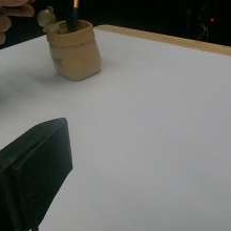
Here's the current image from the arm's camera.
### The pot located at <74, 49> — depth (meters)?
0.355 m

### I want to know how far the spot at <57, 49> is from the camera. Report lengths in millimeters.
365 mm

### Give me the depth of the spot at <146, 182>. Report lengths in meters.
0.201 m

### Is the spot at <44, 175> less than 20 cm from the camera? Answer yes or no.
yes

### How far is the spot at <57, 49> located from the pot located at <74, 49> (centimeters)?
2.9 cm

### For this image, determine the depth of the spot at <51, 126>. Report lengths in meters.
0.088 m

